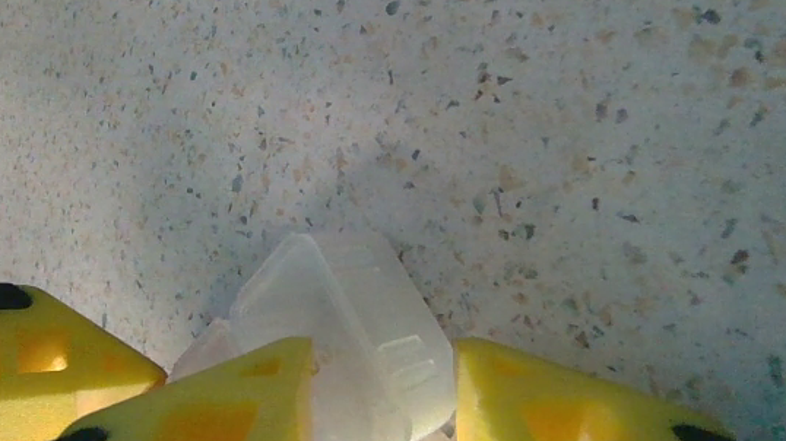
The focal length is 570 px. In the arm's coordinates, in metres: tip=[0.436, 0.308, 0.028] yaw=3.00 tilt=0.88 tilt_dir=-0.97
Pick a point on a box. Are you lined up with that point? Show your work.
Box: at (348, 305)
Spot straight below the gripper: (386, 368)
Gap right in the image ≈ -0.006 m
Gap up in the image ≈ 0.010 m
Image right, in the arm's axes = (cos(yaw), sin(yaw)) = (cos(3.00), sin(3.00)) = (-0.990, 0.141)
Image up, in the arm's axes = (-sin(yaw), cos(yaw)) = (-0.141, -0.990)
Move = gap right × image right + gap up × image up = -0.006 × (-0.990, 0.141) + 0.010 × (-0.141, -0.990) = (0.005, -0.011) m
New position = tip + move = (0.436, 0.308) + (0.005, -0.011) = (0.441, 0.297) m
Length of the move = √(0.005² + (-0.011)²) = 0.012 m
Lined up (within 0.02 m)? 0.012 < 0.02, so yes
